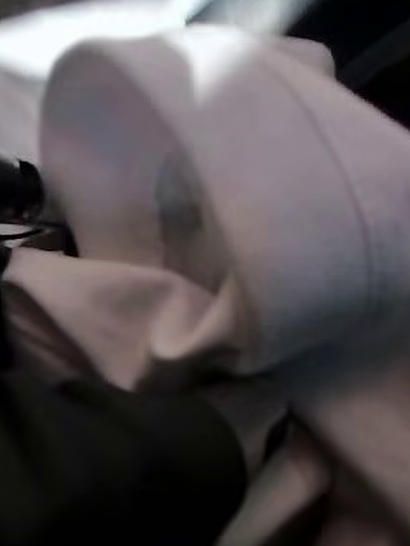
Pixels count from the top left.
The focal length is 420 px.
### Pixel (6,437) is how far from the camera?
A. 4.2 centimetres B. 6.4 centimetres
B.

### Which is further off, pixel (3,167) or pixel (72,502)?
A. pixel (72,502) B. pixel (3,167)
B.

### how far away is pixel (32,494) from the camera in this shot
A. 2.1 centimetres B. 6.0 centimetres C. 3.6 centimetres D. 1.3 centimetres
B.

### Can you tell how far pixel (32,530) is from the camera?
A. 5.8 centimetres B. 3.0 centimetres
A.

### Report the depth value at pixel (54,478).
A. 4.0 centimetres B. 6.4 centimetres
B.

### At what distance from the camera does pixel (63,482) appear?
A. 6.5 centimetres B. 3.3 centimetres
A.

